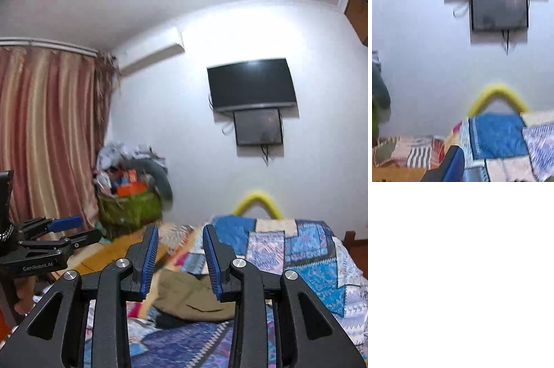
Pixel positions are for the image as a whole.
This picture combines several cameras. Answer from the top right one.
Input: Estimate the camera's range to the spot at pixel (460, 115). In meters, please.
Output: 1.66 m
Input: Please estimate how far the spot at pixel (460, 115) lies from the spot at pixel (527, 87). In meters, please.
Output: 0.56 m
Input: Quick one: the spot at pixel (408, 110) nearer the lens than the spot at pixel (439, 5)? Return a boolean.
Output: False
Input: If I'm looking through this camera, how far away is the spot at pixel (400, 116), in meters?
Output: 1.69 m
